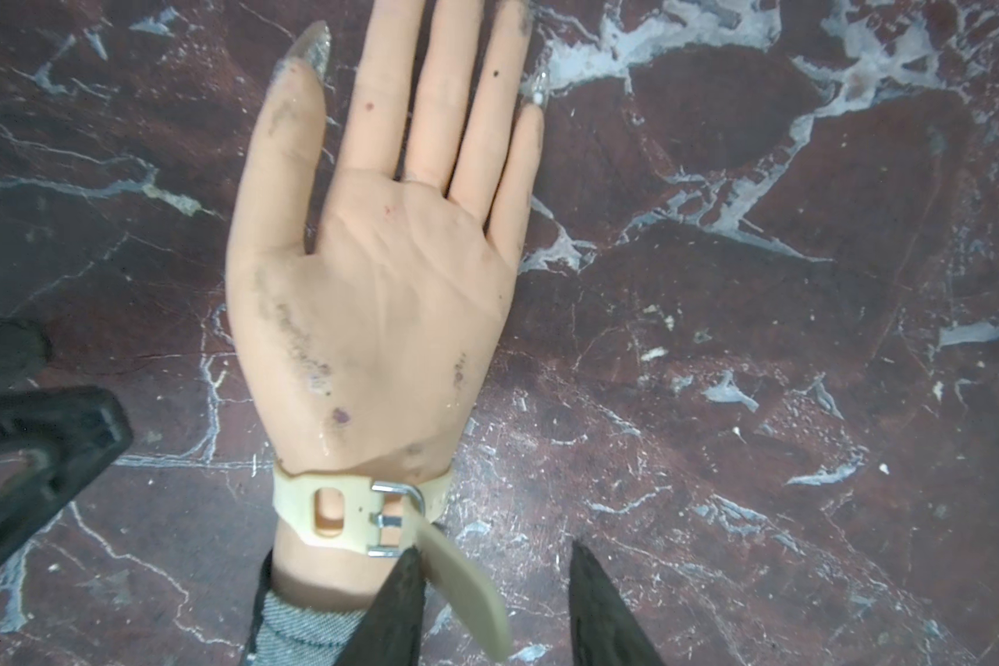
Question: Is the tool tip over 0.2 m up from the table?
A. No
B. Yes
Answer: A

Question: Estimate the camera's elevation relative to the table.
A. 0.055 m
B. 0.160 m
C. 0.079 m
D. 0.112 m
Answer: B

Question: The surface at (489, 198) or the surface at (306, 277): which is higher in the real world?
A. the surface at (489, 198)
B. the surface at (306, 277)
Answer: B

